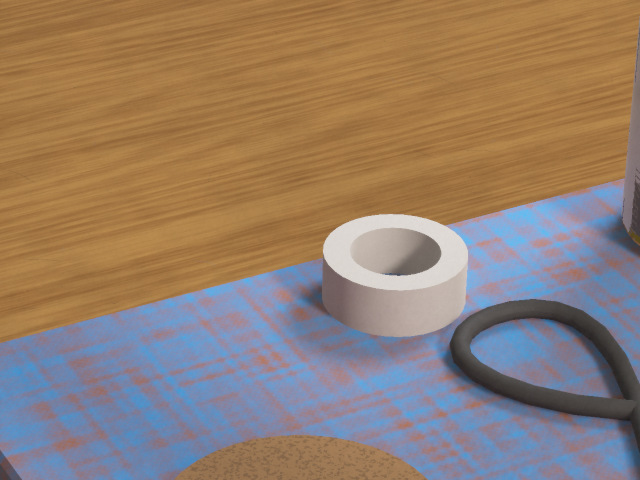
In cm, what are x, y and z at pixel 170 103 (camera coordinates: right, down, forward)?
(-12.9, -11.8, 236.1)

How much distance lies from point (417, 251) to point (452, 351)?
0.181 ft

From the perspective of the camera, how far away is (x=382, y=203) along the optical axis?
2.224 m

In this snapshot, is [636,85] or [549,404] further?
[636,85]

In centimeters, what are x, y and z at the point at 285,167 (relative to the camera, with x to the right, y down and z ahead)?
(-2.9, -6.0, 227.1)

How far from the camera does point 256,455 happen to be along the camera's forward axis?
87.1 centimetres

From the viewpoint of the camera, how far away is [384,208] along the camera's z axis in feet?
7.274

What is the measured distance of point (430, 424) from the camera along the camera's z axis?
895 millimetres

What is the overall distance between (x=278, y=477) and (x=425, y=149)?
57.17 inches

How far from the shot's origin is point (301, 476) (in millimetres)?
862

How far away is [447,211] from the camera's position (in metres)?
2.215

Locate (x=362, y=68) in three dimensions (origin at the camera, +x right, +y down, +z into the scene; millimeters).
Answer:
(38, -152, 2425)

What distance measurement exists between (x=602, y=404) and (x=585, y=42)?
1605 mm

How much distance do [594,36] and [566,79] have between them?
9.1cm

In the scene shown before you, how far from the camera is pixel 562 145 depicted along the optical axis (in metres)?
2.313

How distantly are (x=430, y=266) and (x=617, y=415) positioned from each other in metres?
0.102

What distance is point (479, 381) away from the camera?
0.912 m

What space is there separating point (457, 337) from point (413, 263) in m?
0.051

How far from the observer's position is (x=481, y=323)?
3.078ft
